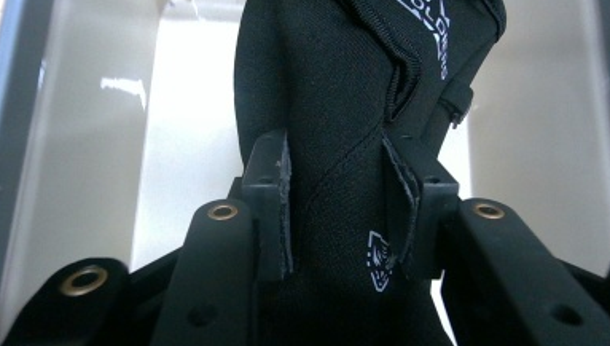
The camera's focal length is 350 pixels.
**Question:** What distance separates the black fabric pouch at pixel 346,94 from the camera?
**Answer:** 9.4 centimeters

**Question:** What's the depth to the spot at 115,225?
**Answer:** 16.1 centimeters

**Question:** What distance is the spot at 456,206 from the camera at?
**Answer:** 7.7 centimeters

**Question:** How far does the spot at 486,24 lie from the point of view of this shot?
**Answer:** 11.6 centimeters

